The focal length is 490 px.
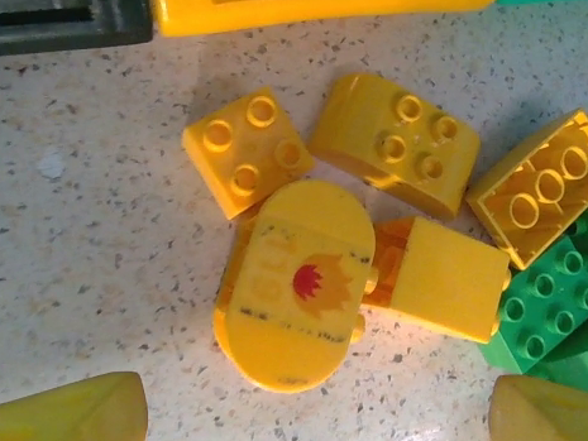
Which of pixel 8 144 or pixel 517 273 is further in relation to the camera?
pixel 517 273

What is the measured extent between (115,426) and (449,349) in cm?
14.1

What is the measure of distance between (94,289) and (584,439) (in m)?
0.140

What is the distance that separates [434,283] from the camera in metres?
0.156

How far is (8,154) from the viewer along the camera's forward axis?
6.17 inches

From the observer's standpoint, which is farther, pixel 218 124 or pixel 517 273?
pixel 517 273

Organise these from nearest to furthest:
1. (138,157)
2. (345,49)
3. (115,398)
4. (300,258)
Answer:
(115,398) < (300,258) < (138,157) < (345,49)

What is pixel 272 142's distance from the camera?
0.159 metres

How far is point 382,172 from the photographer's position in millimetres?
171

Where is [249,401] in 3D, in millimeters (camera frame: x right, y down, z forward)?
(-15, 62, 168)

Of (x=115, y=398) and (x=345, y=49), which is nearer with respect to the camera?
(x=115, y=398)

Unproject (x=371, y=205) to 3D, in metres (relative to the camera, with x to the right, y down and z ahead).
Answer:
(0.029, -0.006, 0.187)

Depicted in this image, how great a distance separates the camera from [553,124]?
19.3 centimetres

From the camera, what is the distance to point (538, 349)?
0.578 feet

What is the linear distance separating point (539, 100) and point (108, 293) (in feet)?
0.632

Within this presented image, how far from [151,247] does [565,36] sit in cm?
20.4

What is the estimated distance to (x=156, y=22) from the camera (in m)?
0.146

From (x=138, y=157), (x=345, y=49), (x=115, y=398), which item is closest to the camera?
(x=115, y=398)

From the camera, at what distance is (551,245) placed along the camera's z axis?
0.602 ft

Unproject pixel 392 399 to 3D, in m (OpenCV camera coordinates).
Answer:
(0.037, 0.067, 0.182)

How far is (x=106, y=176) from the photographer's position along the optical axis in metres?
0.164

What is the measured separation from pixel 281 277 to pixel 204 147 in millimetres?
47

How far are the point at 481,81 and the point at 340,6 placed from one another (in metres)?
0.082
